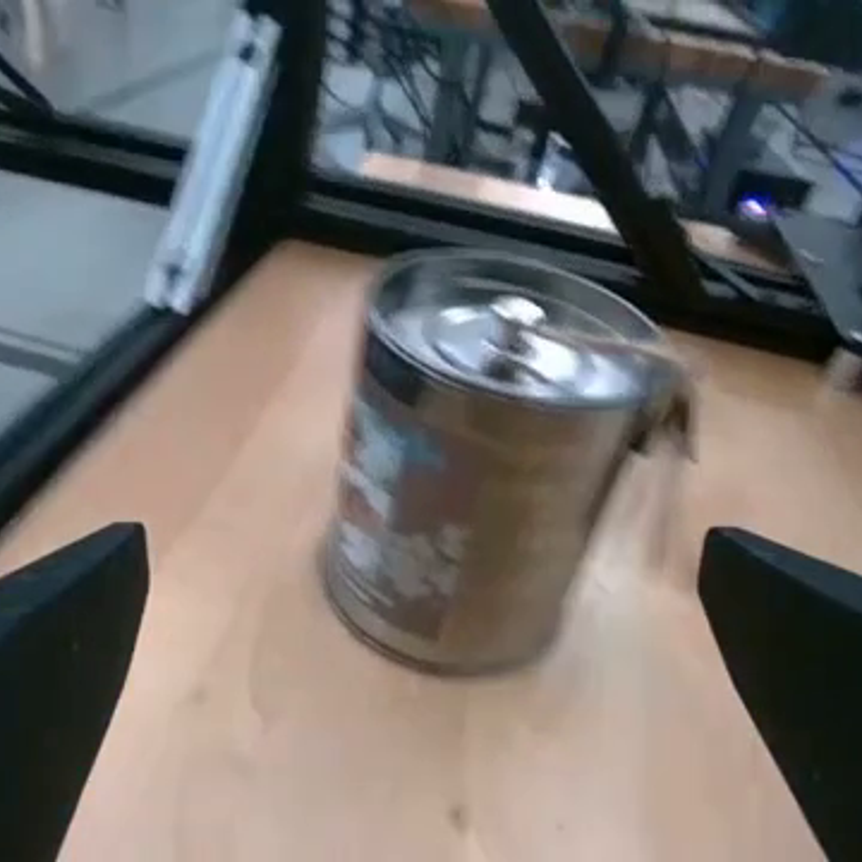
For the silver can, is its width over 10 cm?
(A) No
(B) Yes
A
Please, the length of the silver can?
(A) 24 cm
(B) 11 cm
B
